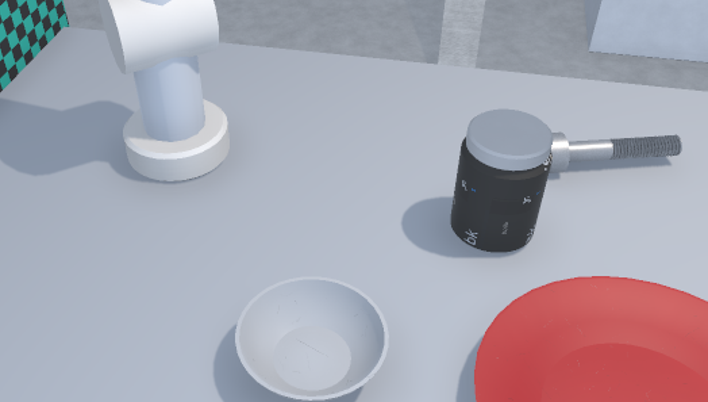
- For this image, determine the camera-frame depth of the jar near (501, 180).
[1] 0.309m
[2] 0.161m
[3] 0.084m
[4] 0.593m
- 4
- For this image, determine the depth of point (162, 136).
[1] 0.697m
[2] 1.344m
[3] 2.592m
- 1
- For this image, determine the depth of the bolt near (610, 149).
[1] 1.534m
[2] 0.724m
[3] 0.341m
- 2
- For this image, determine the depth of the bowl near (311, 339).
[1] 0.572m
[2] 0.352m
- 1
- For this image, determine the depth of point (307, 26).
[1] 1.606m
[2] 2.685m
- 2
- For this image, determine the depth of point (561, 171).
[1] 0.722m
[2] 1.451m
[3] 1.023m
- 1
